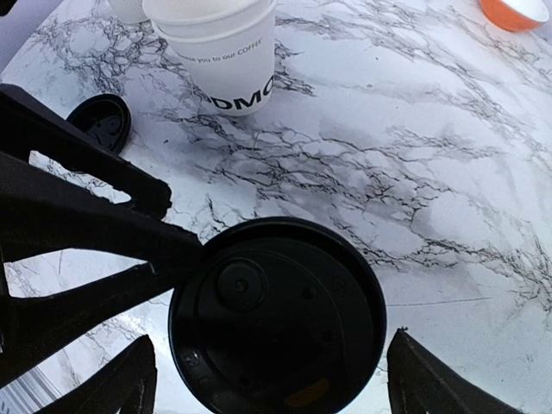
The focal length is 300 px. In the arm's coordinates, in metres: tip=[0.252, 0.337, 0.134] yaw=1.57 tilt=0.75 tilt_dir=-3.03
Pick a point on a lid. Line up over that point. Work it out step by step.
Lid: pixel (277, 327)
Going straight down, the gripper lands at: (272, 354)
Offset right in the image ≈ 0.002 m
Offset up in the image ≈ 0.010 m
Image right, in the arm's axes = (cos(yaw), sin(yaw)) = (cos(1.57), sin(1.57)) = (0.001, 1.000)
Image up, in the arm's axes = (-sin(yaw), cos(yaw)) = (-1.000, 0.001)
Move = offset right · image right + offset up · image up = 0.002 · (0.001, 1.000) + 0.010 · (-1.000, 0.001) = (-0.010, 0.002) m
Goal = tip + move = (0.252, 0.337) + (-0.010, 0.002) = (0.242, 0.339) m
Length of the move = √((-0.010)² + 0.002²) = 0.010 m
Already lined up (within 0.02 m)? 0.010 < 0.02, so yes
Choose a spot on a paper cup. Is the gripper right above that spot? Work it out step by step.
Paper cup: pixel (228, 64)
Going straight down, the gripper lands at: (272, 354)
Offset right in the image ≈ -0.030 m
Offset up in the image ≈ 0.166 m
Image right, in the arm's axes = (cos(yaw), sin(yaw)) = (cos(1.57), sin(1.57)) = (0.001, 1.000)
Image up, in the arm's axes = (-sin(yaw), cos(yaw)) = (-1.000, 0.001)
Move = offset right · image right + offset up · image up = -0.030 · (0.001, 1.000) + 0.166 · (-1.000, 0.001) = (-0.166, -0.030) m
Goal = tip + move = (0.252, 0.337) + (-0.166, -0.030) = (0.086, 0.307) m
Length of the move = √((-0.166)² + (-0.030)²) = 0.169 m
Lined up (within 0.02 m)? 0.169 ≥ 0.02, so no
